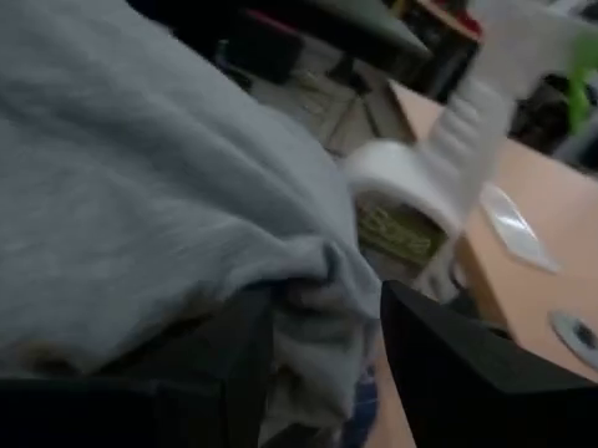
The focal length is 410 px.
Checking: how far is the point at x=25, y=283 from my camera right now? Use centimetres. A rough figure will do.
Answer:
11cm.
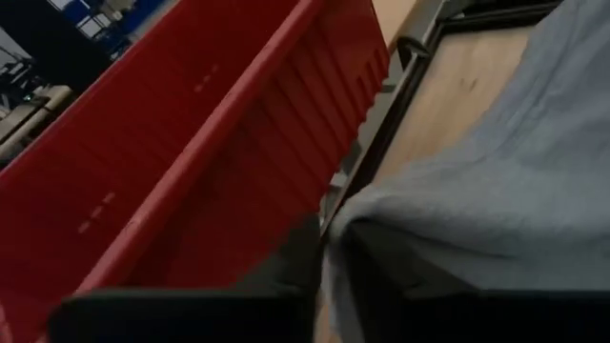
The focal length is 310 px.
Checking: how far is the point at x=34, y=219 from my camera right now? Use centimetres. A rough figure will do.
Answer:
48cm.
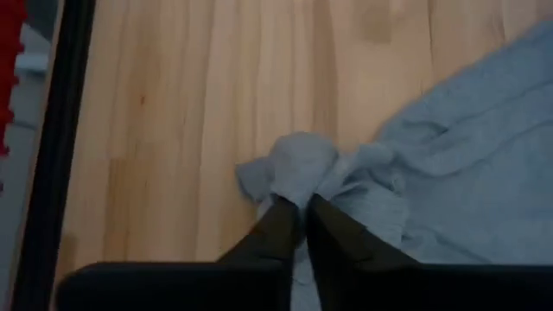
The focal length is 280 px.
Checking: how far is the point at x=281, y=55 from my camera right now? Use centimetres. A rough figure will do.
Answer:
32cm.
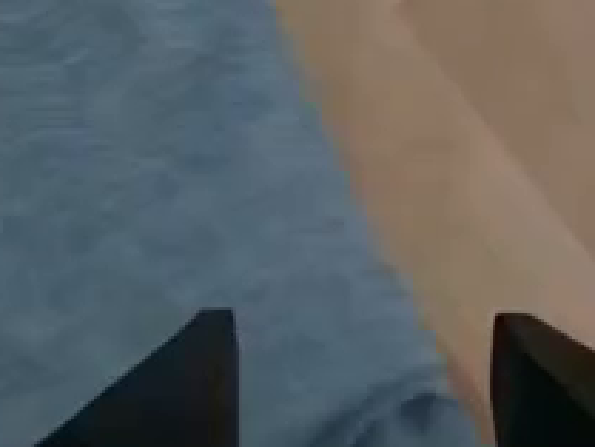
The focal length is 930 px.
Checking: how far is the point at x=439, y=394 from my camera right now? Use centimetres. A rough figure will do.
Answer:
20cm.
